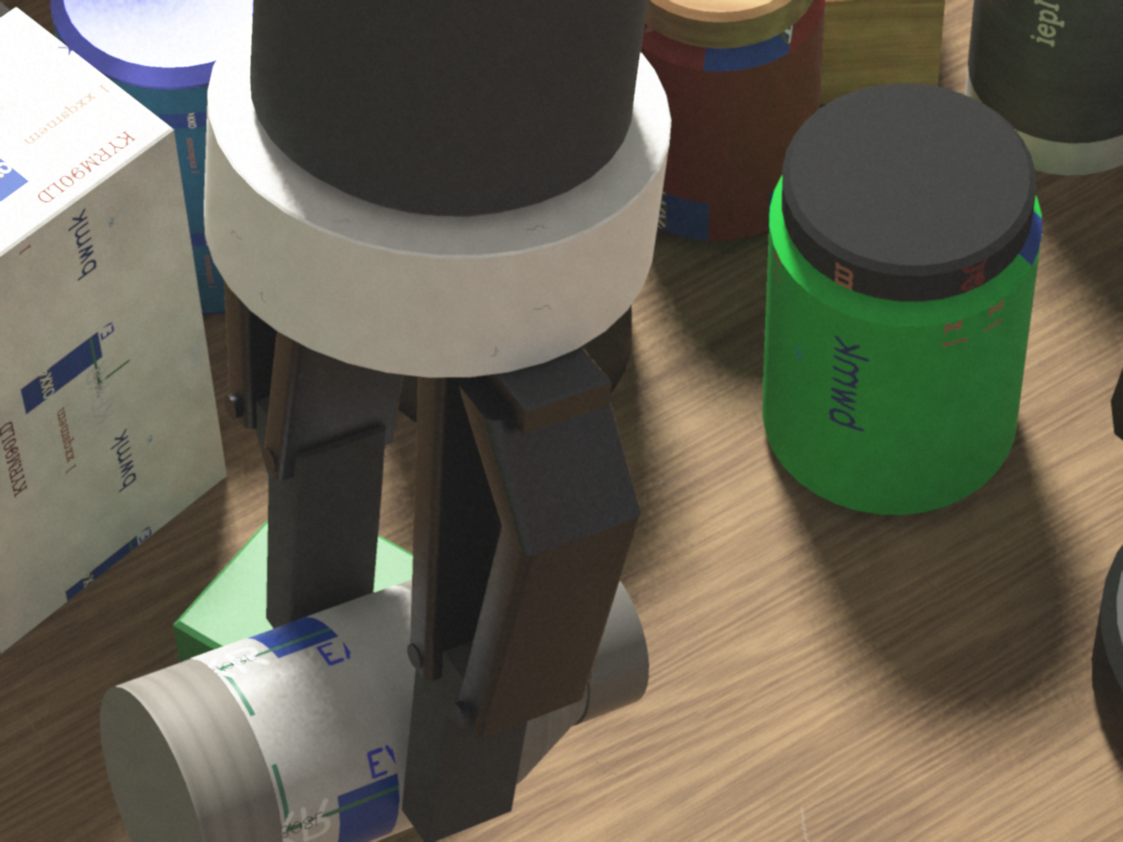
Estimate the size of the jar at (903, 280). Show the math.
Physical size ≈ 12.7 cm
Edges: (894, 513), (911, 83)
Size in pixels = √((911 − 894)² + (513 − 83)²) = 430 px
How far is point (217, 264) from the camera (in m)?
0.59
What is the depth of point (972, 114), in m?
1.03
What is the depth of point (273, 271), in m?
0.58
